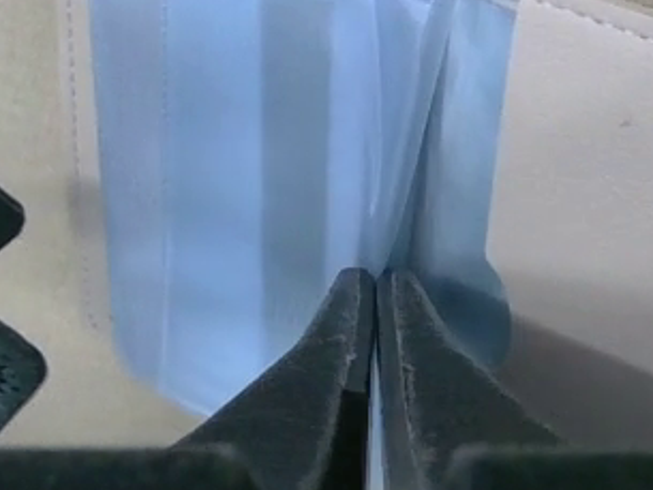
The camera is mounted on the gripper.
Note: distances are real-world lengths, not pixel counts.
what is distance between the spot at (245, 9) and the spot at (5, 146)
90 millimetres
Let me know whether the spot at (245, 9) is farther from the camera than 360 millimetres. Reply YES or NO.
NO
Judging from the image, how far is the spot at (86, 7) from the spot at (131, 302)?
64 millimetres
